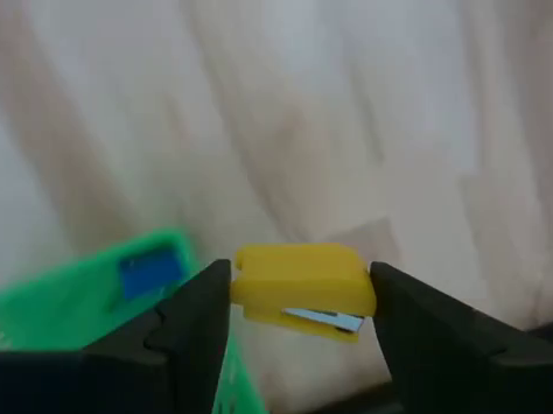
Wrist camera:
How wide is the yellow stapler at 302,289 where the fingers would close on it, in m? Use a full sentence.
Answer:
The true width of the yellow stapler at 302,289 is 0.023 metres.
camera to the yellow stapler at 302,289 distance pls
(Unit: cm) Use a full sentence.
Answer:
The distance between the lens and the yellow stapler at 302,289 is 9.0 centimetres.
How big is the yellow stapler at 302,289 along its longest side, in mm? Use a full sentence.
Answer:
The actual length of the yellow stapler at 302,289 is close to 35 millimetres.
